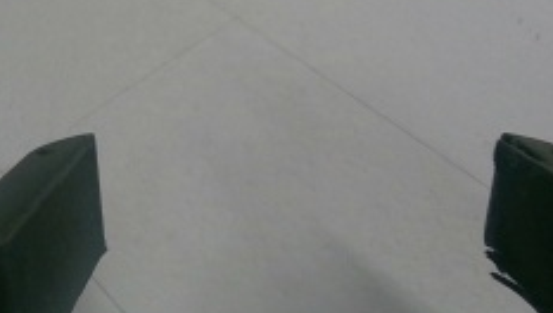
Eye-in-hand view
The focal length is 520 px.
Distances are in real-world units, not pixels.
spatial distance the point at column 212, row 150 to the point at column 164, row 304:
4.6 cm
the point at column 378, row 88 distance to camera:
16.8 cm
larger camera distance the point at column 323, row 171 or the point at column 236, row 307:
the point at column 323, row 171
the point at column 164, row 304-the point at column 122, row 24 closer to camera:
the point at column 164, row 304
